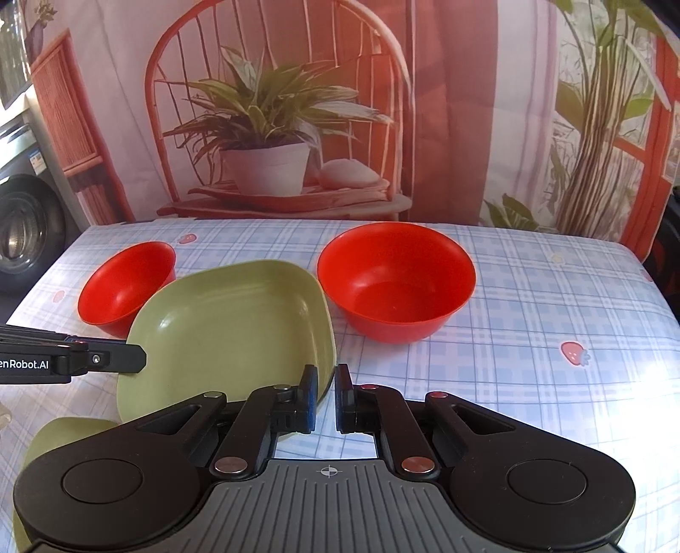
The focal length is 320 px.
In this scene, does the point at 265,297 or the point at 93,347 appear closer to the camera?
the point at 93,347

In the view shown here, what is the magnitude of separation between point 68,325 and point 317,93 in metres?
0.449

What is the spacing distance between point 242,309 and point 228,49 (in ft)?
1.223

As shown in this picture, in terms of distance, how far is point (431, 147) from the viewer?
400 millimetres

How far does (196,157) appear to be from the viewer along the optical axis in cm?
46.2

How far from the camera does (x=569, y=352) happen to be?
0.209 metres

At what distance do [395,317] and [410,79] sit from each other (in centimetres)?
30.8

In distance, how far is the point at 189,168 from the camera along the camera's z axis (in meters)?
0.481

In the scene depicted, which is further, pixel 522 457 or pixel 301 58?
pixel 301 58

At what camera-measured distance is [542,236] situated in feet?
1.071

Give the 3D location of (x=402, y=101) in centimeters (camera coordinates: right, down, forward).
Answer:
(9.9, -25.9, 35.5)

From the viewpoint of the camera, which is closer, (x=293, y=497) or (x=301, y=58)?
(x=293, y=497)

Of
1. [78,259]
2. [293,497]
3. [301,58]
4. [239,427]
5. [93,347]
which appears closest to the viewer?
[293,497]

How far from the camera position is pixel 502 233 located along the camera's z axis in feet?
1.109

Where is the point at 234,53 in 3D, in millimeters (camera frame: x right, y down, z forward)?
(-128, -333, 327)

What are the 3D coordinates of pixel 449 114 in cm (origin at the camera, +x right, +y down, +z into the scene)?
(16.5, -24.6, 35.4)

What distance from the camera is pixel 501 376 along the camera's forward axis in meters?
0.209

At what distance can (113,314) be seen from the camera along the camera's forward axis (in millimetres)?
289

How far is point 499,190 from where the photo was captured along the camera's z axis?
0.416m

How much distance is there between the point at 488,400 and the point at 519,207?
1.204ft

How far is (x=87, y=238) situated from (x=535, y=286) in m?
0.699

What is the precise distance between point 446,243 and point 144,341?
9.67 inches

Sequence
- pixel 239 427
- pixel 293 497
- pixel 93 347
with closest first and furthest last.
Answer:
pixel 293 497
pixel 239 427
pixel 93 347
